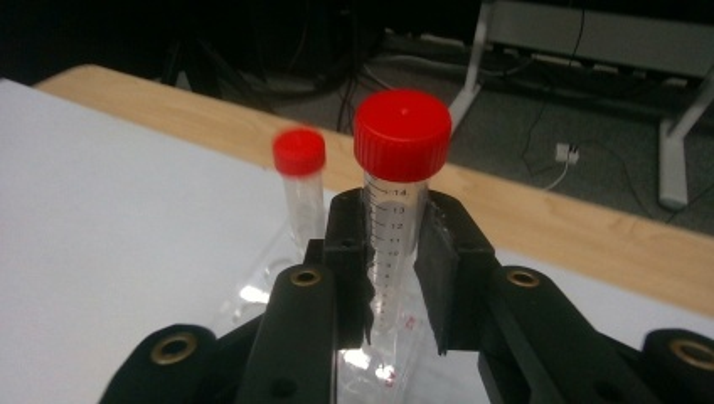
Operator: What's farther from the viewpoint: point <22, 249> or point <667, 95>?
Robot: Point <667, 95>
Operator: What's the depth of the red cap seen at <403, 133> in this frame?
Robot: Approximately 6.2 cm
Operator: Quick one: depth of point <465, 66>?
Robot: Approximately 178.8 cm
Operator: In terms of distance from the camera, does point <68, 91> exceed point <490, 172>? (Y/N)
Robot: N
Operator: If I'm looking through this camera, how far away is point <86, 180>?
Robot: Approximately 32.2 cm
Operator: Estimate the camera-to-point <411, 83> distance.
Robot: Approximately 169.7 cm
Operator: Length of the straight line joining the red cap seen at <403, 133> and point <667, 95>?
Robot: Approximately 206.7 cm
